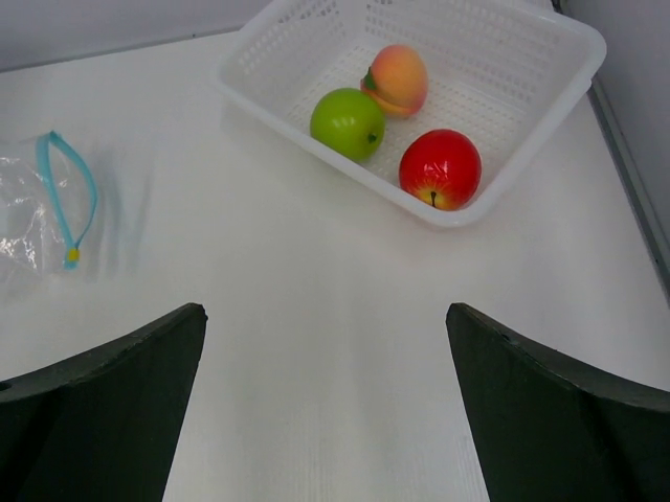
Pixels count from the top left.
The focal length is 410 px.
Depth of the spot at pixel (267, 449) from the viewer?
385 mm.
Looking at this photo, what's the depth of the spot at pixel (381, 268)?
439 mm.
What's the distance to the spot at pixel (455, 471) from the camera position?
355 mm.
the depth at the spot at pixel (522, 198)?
447 mm.
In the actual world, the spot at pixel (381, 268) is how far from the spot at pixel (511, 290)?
132 mm.
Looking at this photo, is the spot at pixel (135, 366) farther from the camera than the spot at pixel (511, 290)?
No.
